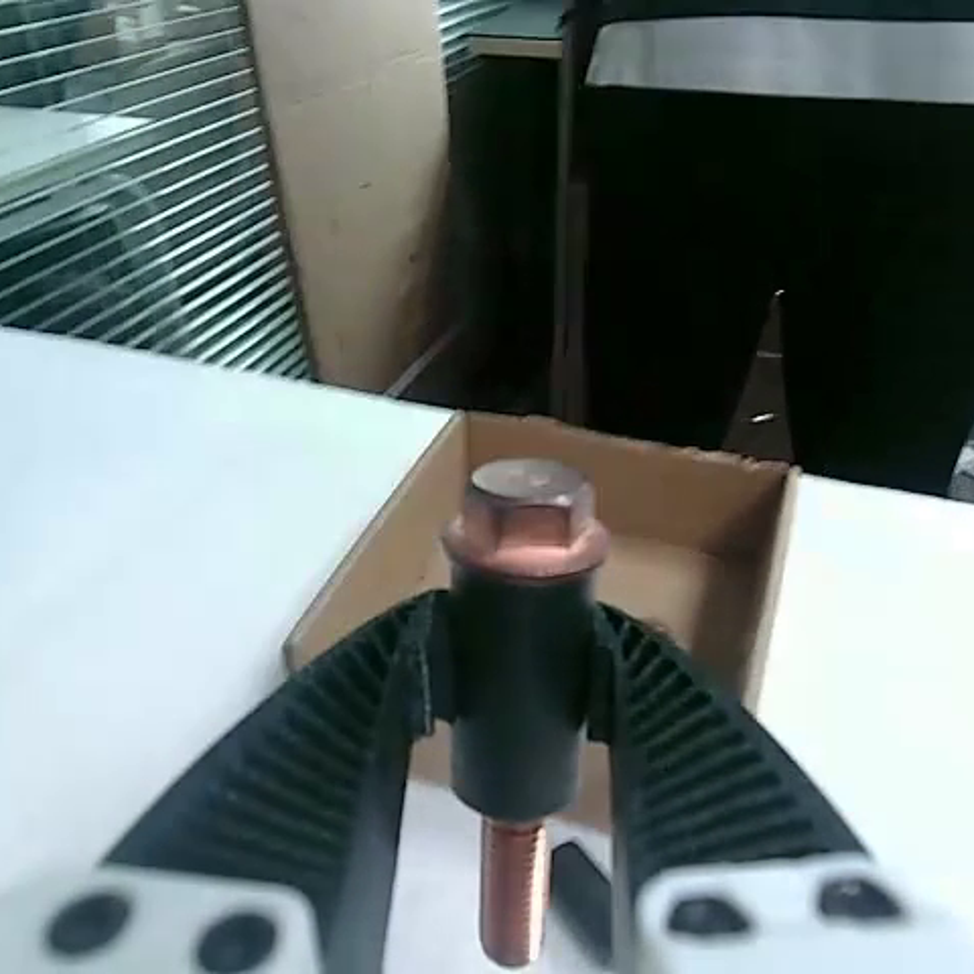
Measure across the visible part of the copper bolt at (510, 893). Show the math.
True size ≈ 1.1 cm
Edges: (481, 893), (546, 893)
Size in the image = 546 - 481 = 65 px
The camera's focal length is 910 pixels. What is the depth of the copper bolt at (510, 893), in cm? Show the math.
Depth = focal length · true size / size in the image = 910 · 1.1 / 65 = 15.4 cm
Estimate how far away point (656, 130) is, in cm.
75.1
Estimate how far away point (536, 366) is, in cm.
188.1
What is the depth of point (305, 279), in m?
1.15
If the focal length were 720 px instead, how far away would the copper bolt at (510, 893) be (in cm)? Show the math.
Depth = focal length · true size / size in the image = 720 · 1.1 / 65 = 12.2 cm
